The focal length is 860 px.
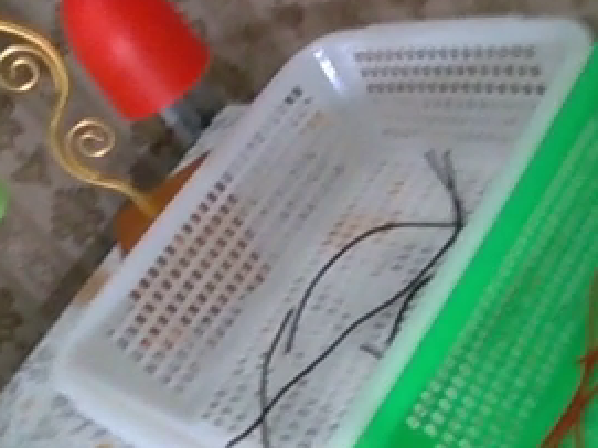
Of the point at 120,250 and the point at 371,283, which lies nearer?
the point at 371,283

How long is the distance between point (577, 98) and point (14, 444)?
0.53m

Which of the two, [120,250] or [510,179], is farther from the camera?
[120,250]

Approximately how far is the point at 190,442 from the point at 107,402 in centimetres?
8.3

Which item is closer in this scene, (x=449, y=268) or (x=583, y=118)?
(x=449, y=268)

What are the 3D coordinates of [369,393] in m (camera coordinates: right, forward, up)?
(0.034, 0.420, -0.081)

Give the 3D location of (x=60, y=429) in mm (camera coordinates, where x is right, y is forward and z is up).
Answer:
(-195, 708, -167)

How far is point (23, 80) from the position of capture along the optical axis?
658mm

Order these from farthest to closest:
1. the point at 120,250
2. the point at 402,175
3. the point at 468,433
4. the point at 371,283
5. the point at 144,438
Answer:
the point at 120,250 → the point at 402,175 → the point at 371,283 → the point at 144,438 → the point at 468,433

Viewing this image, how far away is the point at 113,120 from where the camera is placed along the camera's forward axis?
94.7 centimetres

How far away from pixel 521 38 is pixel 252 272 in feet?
0.86

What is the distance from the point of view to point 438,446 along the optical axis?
433 millimetres

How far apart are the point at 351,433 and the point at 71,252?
0.58 meters

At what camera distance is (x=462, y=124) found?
65.1cm

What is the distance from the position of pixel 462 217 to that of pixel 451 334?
18.7 centimetres

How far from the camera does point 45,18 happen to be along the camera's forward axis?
876 mm

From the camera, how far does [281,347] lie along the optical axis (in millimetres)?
627

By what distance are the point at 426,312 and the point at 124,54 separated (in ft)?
0.92

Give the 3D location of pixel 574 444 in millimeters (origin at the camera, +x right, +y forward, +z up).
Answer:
(144, 460, -115)

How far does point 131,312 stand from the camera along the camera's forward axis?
60.9 centimetres

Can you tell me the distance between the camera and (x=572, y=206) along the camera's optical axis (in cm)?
49.0

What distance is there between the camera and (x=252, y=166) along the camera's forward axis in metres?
0.67

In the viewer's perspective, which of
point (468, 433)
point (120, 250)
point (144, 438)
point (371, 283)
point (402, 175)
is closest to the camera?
point (468, 433)
